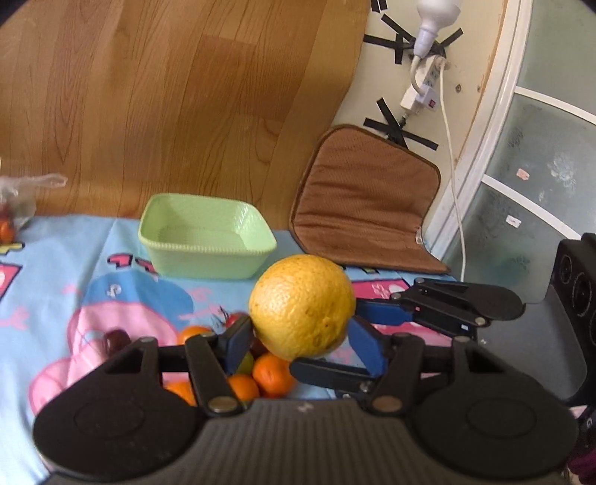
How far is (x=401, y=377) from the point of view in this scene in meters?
0.070

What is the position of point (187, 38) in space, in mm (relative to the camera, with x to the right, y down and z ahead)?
(-180, -332, 298)

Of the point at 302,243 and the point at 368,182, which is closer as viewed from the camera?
the point at 302,243

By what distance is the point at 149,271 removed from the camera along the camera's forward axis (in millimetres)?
307

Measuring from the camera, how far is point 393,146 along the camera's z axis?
0.545 metres

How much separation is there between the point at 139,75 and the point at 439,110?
0.633m

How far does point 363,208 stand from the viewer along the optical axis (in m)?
0.607

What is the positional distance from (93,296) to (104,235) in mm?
137

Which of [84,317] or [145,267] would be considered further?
[145,267]

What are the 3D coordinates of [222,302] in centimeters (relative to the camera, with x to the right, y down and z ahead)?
(-9.5, 5.2, 30.8)

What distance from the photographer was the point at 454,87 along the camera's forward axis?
20.73 inches

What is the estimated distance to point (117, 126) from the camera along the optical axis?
13.44 inches

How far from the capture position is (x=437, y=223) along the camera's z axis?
2.384 feet

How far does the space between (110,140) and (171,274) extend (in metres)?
0.274

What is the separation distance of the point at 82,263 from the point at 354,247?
46.8cm

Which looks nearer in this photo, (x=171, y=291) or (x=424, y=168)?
(x=171, y=291)

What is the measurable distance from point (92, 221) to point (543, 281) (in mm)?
917

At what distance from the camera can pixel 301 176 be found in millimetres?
533

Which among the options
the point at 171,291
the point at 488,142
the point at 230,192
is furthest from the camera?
the point at 488,142

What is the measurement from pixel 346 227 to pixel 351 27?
1.374ft

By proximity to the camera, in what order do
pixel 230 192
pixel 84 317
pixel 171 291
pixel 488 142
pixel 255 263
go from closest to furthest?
pixel 84 317 < pixel 171 291 < pixel 255 263 < pixel 230 192 < pixel 488 142

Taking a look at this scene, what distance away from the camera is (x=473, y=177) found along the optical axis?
622 mm

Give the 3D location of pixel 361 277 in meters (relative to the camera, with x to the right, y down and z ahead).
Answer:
(0.094, 0.034, 0.458)
